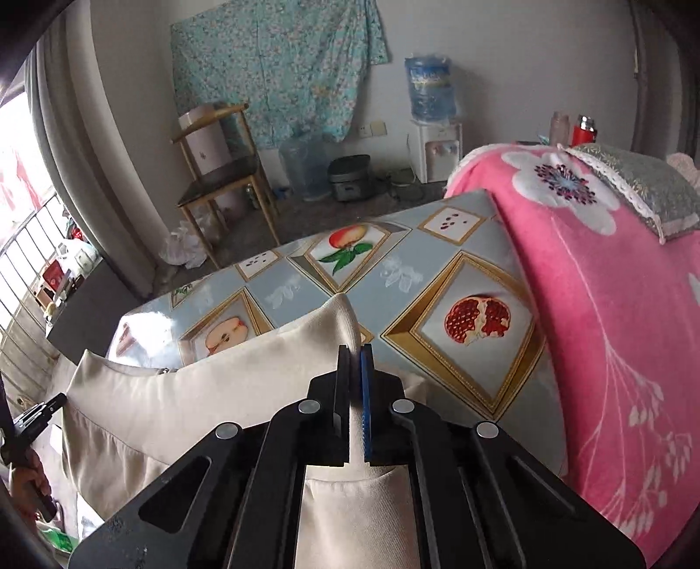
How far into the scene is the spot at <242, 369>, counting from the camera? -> 18.1 cm
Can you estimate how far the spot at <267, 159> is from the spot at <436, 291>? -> 164.4 cm
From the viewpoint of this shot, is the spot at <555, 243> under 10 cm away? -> no
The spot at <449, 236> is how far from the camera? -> 30.8 cm
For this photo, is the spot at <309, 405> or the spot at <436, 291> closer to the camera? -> the spot at <309, 405>
